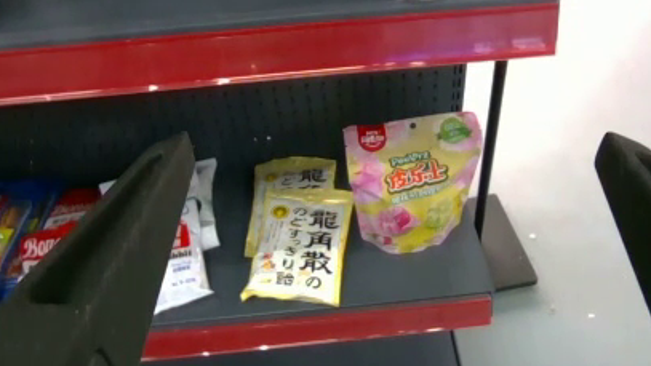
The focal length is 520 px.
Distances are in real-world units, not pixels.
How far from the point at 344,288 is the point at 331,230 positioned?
8.8 cm

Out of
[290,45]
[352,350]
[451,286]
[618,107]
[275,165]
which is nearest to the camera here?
[290,45]

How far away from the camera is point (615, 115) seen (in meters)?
1.708

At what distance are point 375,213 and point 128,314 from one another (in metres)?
0.622

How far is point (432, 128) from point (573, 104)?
1338 mm

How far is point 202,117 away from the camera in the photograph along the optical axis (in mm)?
832

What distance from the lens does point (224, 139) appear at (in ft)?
2.833

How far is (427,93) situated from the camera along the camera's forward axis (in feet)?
2.674

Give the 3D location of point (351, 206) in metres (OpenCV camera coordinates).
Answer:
(0.041, 0.036, 0.798)

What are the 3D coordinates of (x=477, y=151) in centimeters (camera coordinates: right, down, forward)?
(19.2, -4.0, 65.5)

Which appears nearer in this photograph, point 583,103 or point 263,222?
point 263,222

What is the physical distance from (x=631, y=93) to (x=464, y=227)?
4.470 ft

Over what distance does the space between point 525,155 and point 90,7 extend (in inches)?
56.92

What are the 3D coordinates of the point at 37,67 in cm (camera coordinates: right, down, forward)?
(-21.2, -8.5, 40.1)

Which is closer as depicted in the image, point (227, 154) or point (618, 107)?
point (227, 154)

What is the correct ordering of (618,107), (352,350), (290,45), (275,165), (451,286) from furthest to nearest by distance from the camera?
(618,107), (352,350), (275,165), (451,286), (290,45)

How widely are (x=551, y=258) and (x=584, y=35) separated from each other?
3.473 feet

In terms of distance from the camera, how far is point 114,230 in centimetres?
9.5

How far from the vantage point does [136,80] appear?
404mm

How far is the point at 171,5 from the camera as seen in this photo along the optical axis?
0.421 meters

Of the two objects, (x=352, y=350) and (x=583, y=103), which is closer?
(x=352, y=350)

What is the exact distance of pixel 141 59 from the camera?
1.306 feet

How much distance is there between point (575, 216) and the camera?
146.1cm
